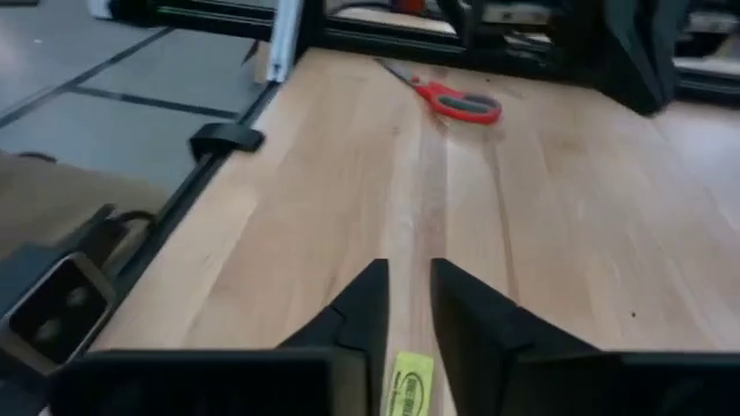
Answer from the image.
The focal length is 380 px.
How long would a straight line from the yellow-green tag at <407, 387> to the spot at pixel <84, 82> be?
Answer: 243.2 centimeters
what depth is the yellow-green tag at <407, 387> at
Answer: 19.2 centimeters
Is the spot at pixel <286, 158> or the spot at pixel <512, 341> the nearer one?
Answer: The spot at pixel <512, 341>
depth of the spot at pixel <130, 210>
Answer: 23.5 centimeters
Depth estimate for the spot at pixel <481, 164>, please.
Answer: 33.9 centimeters
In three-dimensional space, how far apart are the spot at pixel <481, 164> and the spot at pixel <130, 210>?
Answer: 27.5 centimeters
